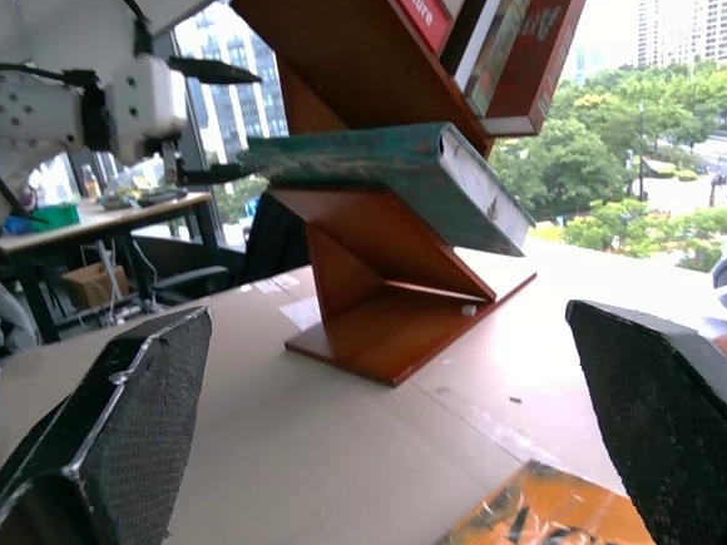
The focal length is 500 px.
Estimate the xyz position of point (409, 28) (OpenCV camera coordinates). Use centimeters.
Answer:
(3.6, -19.2, 38.6)

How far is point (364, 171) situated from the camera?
0.40m

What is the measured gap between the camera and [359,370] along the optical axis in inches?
18.61

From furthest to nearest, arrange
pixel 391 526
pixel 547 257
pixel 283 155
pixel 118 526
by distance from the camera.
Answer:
pixel 547 257, pixel 283 155, pixel 391 526, pixel 118 526

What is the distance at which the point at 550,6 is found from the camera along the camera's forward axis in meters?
0.43

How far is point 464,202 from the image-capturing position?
0.39 m

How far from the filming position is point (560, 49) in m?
0.43

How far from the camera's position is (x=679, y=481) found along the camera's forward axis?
2.77 inches

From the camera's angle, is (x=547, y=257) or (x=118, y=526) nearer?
(x=118, y=526)

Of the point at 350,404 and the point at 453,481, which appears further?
the point at 350,404

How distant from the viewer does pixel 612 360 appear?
0.09 meters

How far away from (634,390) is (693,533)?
2.1 centimetres

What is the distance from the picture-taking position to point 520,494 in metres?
0.29

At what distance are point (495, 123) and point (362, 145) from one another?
0.16m

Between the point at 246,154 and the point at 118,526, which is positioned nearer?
the point at 118,526

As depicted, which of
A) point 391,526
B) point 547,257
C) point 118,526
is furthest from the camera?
point 547,257

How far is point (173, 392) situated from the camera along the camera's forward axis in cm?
8.0

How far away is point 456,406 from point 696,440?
357mm

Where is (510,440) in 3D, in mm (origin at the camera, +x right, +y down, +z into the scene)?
(107, 122, 365)

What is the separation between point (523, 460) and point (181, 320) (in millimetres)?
317

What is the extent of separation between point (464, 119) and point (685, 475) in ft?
1.43

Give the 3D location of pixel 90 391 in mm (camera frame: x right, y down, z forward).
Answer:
(-37, 16, 65)

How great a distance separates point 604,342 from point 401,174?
30.3 centimetres
